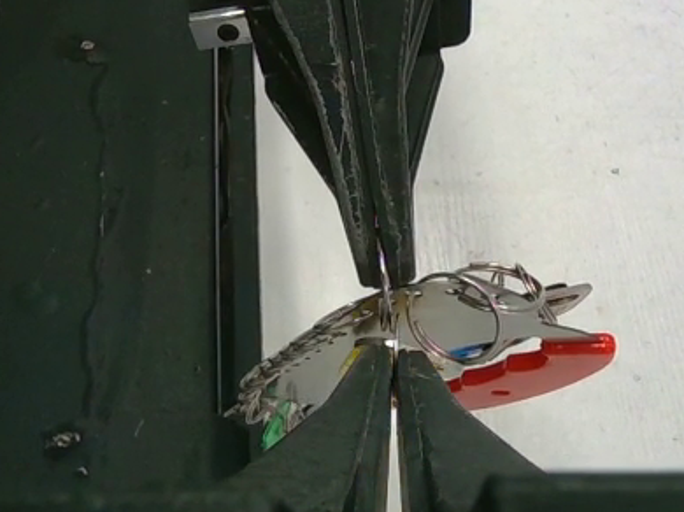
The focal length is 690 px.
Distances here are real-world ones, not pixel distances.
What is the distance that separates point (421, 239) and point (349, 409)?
0.304 meters

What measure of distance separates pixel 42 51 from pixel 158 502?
0.470m

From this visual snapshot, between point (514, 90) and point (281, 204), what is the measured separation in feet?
0.555

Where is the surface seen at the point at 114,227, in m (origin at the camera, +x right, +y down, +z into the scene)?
(-0.128, -0.016, 0.405)

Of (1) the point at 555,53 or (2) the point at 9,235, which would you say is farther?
(1) the point at 555,53

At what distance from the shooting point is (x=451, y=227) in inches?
15.99

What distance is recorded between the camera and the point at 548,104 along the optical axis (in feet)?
1.442

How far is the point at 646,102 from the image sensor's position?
0.441 m

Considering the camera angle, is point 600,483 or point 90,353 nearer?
point 600,483

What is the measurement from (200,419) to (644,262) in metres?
0.269

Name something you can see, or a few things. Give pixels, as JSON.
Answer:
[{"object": "ring", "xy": [462, 307]}]

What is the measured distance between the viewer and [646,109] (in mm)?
439

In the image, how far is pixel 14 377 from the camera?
14.61 inches

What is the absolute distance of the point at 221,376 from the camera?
37.4 centimetres

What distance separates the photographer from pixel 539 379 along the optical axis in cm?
19.2

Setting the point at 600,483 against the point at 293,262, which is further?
the point at 293,262

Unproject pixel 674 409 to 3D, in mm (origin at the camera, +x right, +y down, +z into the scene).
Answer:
(184, 85, 364)

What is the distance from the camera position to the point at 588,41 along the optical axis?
0.459 metres
